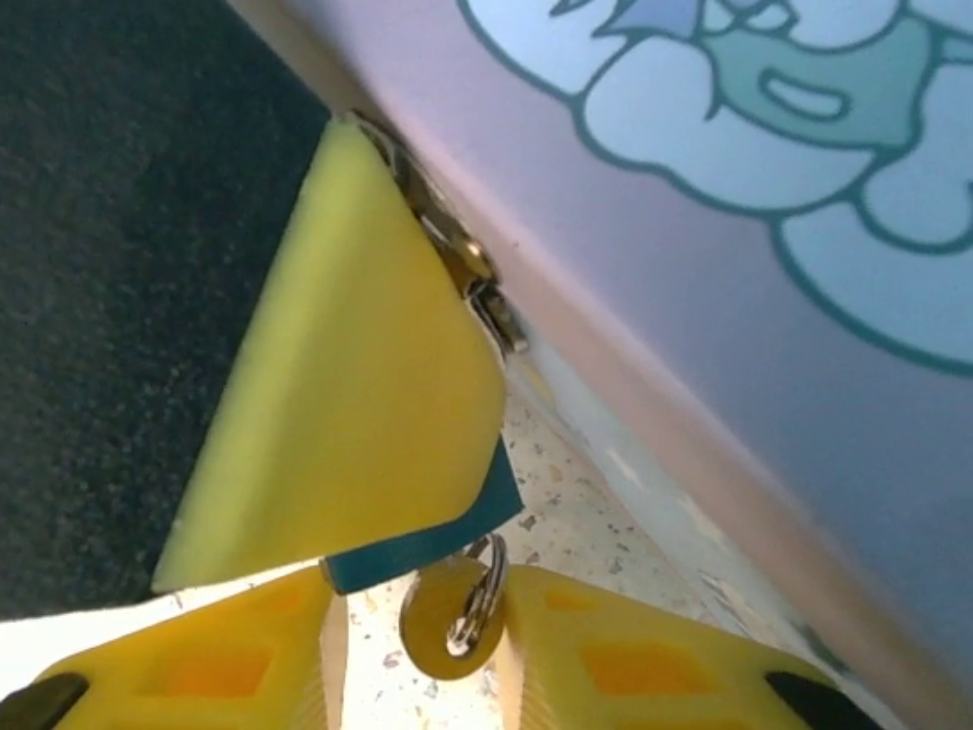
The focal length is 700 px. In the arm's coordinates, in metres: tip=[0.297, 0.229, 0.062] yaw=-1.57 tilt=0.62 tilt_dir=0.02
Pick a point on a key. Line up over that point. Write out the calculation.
Key: pixel (446, 623)
Spot straight below the gripper: (419, 600)
Gap right in the picture: about 0.003 m
Gap up in the picture: about 0.000 m
Picture right, in the arm's axes = (cos(yaw), sin(yaw)) = (cos(-1.57), sin(-1.57)) = (0.001, -1.000)
Picture up, in the arm's axes = (-sin(yaw), cos(yaw)) = (1.000, 0.001)
Move = gap right * picture right + gap up * picture up = 0.003 * (0.001, -1.000) + 0.000 * (1.000, 0.001) = (0.000, -0.003) m
Target = tip + move = (0.297, 0.229) + (0.000, -0.003) = (0.297, 0.226) m
Length of the move = sqrt(0.000^2 + (-0.003)^2) = 0.003 m
Lined up before the move (within 0.02 m)? 0.003 < 0.02, so yes
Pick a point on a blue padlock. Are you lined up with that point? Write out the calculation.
Blue padlock: pixel (424, 551)
Spot straight below the gripper: (419, 600)
Gap right in the picture: about 0.001 m
Gap up in the picture: about 0.009 m
Picture right, in the arm's axes = (cos(yaw), sin(yaw)) = (cos(-1.57), sin(-1.57)) = (0.001, -1.000)
Picture up, in the arm's axes = (-sin(yaw), cos(yaw)) = (1.000, 0.001)
Move = gap right * picture right + gap up * picture up = 0.001 * (0.001, -1.000) + 0.009 * (1.000, 0.001) = (0.009, -0.001) m
Target = tip + move = (0.297, 0.229) + (0.009, -0.001) = (0.306, 0.228) m
Length of the move = sqrt(0.009^2 + (-0.001)^2) = 0.009 m
Lined up (within 0.02 m)? 0.009 < 0.02, so yes
